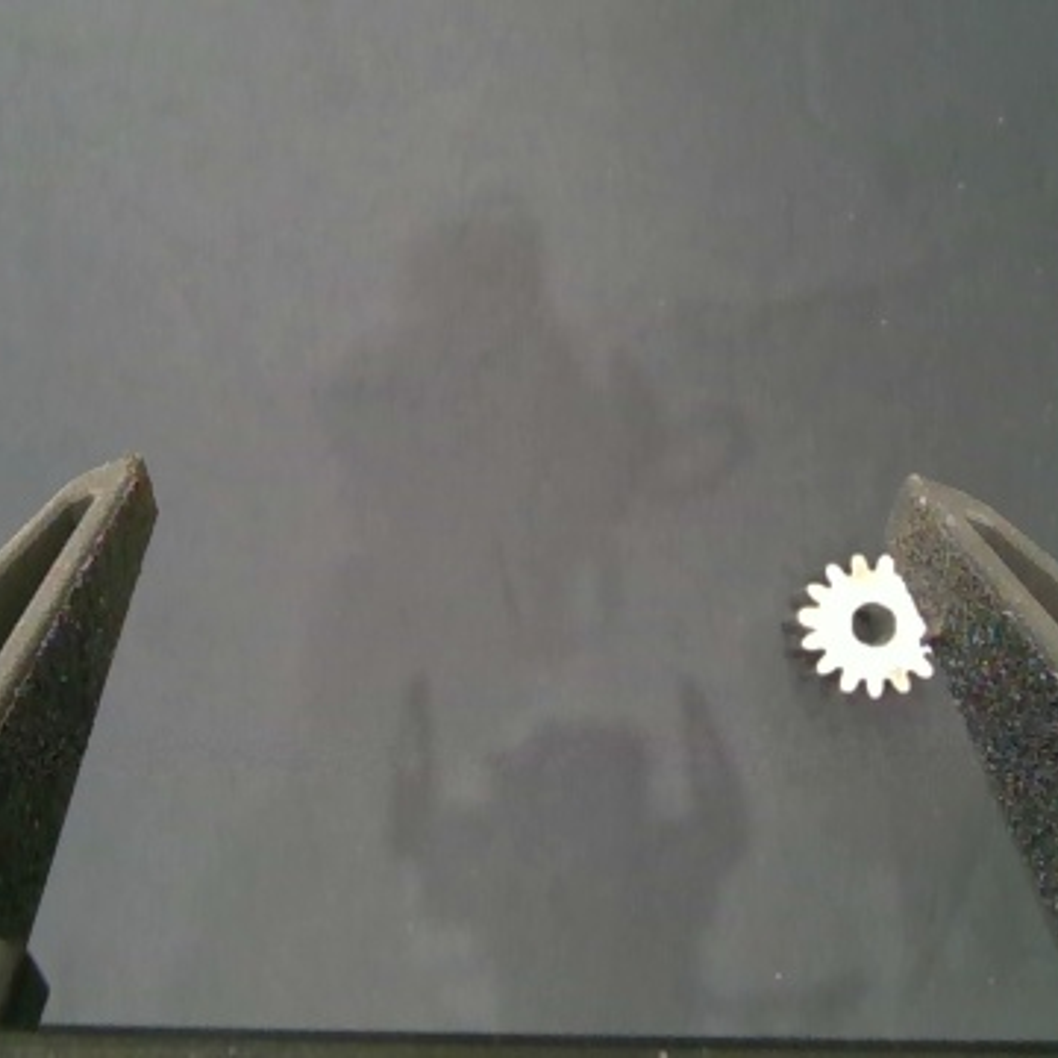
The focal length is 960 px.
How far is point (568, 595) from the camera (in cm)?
38.6
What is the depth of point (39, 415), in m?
0.428
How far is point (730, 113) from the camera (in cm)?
41.2
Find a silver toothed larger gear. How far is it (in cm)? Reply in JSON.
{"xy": [865, 630], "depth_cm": 36.5}
